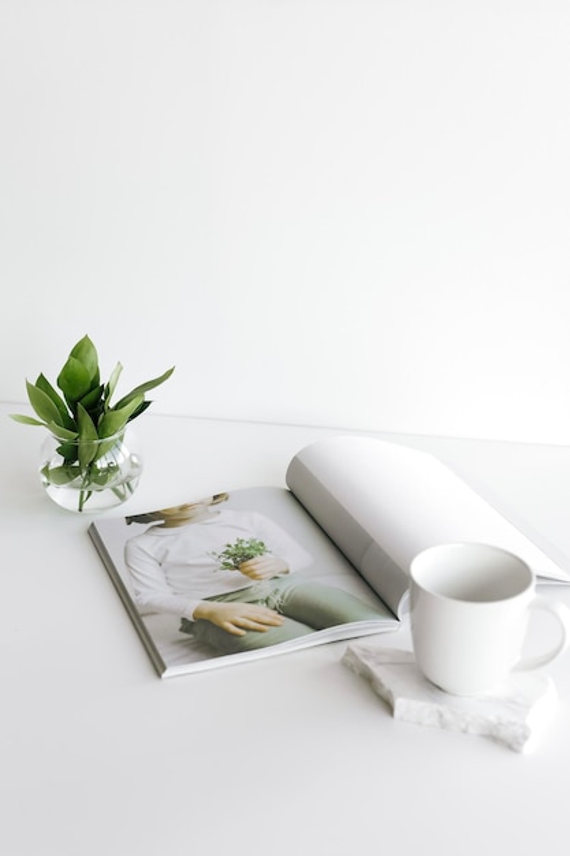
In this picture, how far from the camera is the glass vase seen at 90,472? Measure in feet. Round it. 5
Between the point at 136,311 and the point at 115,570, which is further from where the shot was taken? point at 136,311
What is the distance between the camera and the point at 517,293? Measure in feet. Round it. 6
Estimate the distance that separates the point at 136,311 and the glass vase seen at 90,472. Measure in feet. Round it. 1
